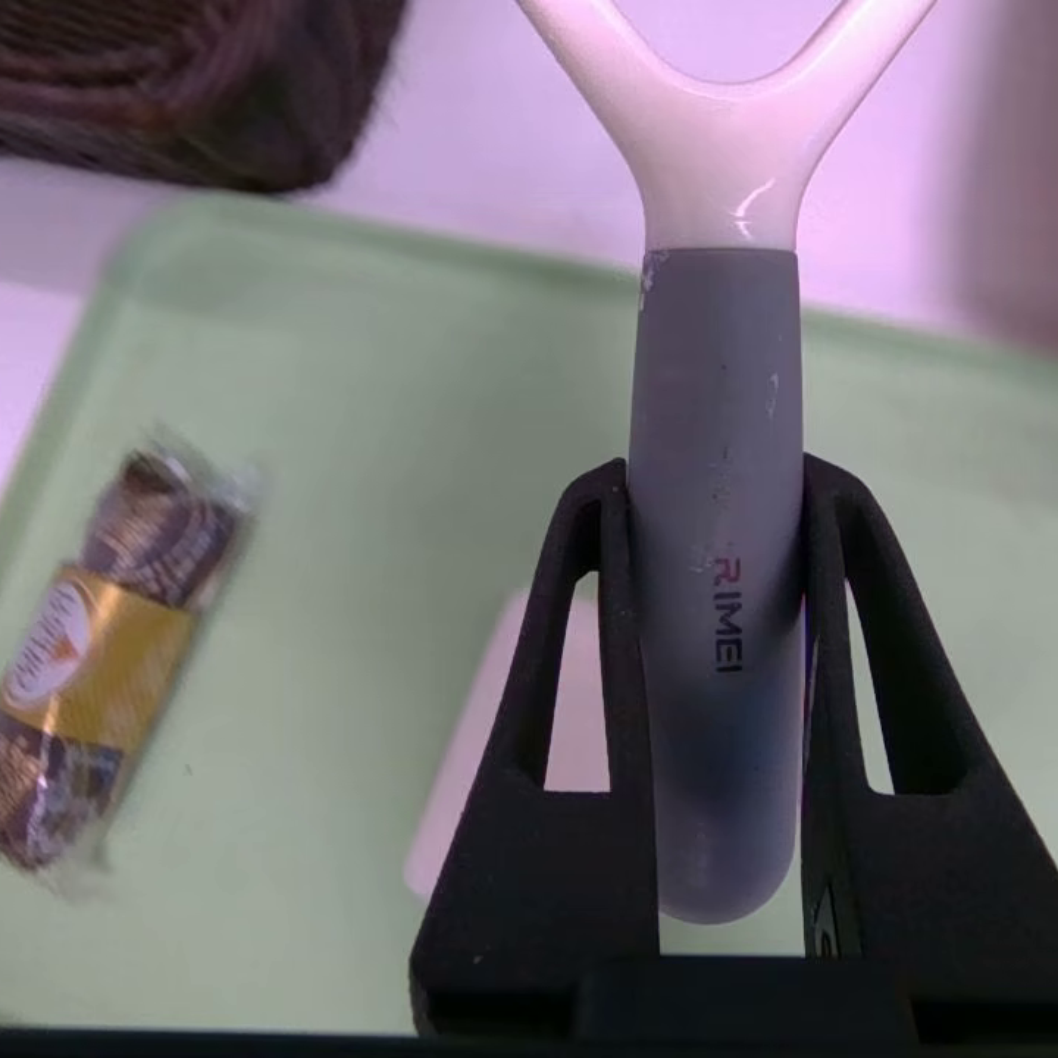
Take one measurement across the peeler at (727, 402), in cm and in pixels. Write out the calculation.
Real span ≈ 10.0 cm
Endpoints: (727, 84), (727, 922)
Apparent span = 922 − 84 = 838 px
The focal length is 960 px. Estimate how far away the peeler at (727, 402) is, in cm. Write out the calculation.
Distance from the camera = focal length × real span / apparent span = 960 × 10.0 / 838 = 11.5 cm
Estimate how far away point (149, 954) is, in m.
0.271
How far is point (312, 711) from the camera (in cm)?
28.2
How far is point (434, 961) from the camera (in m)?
0.065
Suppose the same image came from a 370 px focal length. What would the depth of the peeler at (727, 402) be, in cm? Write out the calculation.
Distance from the camera = focal length × real span / apparent span = 370 × 10.0 / 838 = 4.4 cm
